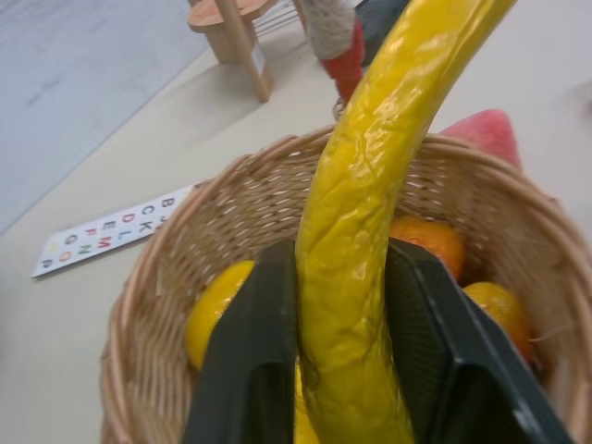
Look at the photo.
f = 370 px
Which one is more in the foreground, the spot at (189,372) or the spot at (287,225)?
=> the spot at (189,372)
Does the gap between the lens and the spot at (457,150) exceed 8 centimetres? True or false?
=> true
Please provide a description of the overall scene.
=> A dark gripper holds a glossy yellow banana over a woven basket containing yellow and orange fruit-like items. The basket rests on a pale surface, beside a white strip printed with letters. A wooden object and some red and pink items are visible in the background.
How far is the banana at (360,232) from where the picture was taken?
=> about 7.4 centimetres
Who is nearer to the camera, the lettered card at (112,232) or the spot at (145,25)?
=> the lettered card at (112,232)
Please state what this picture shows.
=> The picture shows a gripper holding a shiny yellow banana above a wicker basket that contains yellow and orange fruit-like items.
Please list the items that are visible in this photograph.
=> A banana, a wicker basket, yellow and orange fruit-like items, a white strip with letters, a wooden object, and dark gripper fingers are visible.
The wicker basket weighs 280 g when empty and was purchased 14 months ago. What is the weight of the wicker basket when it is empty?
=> 280 g
